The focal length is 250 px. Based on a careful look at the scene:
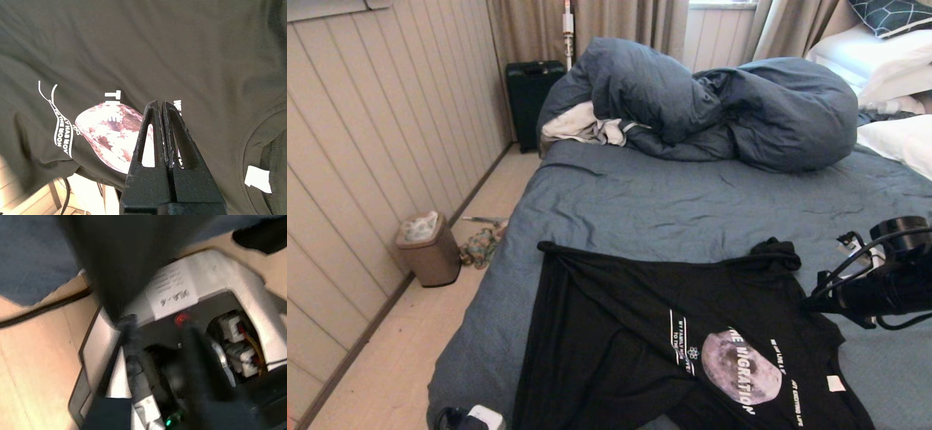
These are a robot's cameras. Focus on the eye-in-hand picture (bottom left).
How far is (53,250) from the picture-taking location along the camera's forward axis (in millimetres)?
265

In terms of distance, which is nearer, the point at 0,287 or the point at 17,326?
the point at 0,287

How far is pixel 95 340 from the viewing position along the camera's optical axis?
540 millimetres

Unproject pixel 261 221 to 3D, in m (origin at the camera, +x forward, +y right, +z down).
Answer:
(0.395, 0.182, -0.156)

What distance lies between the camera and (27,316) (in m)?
0.71

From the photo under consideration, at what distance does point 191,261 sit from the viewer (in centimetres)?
54.4

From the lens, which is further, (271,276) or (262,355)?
(271,276)

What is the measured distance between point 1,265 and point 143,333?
321 millimetres

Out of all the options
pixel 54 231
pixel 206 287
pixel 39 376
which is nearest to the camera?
pixel 54 231

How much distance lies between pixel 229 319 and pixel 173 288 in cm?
20.6

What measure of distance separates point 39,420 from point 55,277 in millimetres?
608

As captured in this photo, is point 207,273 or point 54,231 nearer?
point 54,231

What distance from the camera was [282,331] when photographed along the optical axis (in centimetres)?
58.7

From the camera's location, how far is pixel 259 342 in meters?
0.59

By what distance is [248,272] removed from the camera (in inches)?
21.82

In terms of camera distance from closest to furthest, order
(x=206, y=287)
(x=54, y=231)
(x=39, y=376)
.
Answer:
(x=54, y=231), (x=206, y=287), (x=39, y=376)

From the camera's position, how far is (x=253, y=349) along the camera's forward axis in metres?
0.64

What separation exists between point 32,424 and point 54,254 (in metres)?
0.67

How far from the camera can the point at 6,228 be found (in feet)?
0.69

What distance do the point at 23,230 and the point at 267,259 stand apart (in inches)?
32.62

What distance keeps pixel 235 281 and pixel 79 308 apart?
1.441 ft

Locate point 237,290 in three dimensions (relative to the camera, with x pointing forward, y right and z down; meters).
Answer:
(0.548, 0.203, -0.068)

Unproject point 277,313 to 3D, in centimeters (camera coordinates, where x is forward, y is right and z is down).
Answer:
(58.3, 30.9, -2.1)
